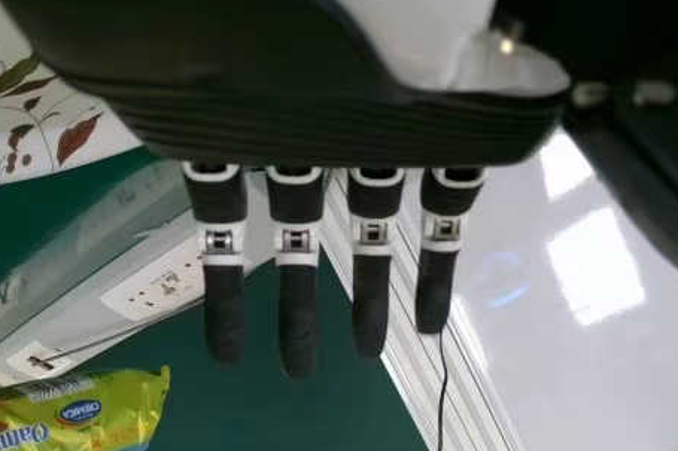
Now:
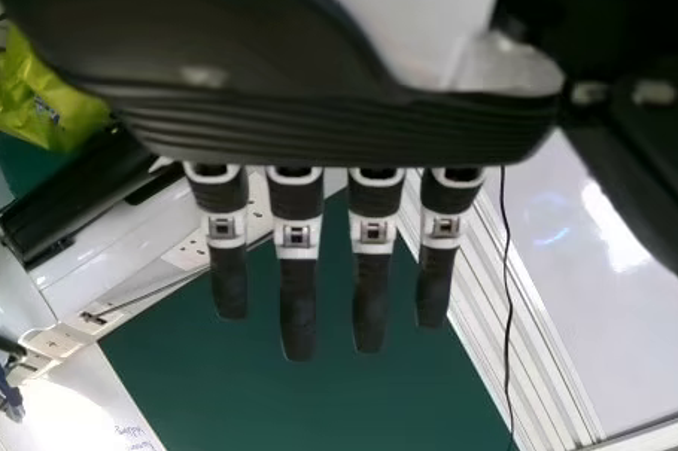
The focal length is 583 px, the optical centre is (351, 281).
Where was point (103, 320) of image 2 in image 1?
[50, 366]
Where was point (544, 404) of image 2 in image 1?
out of view
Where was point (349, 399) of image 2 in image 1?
out of view
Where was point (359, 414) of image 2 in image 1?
out of view
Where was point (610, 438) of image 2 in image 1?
out of view
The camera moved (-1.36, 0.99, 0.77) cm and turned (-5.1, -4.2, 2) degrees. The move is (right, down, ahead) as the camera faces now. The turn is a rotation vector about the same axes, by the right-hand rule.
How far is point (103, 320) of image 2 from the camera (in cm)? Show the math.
Match in image 1: (50, 366)
Lens distortion: too large to triangulate
Depth by eye ≈ 85.1 cm
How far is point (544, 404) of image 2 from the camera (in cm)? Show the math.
Match in image 1: out of view, so can't triangulate
Depth by eye ≈ 68.3 cm
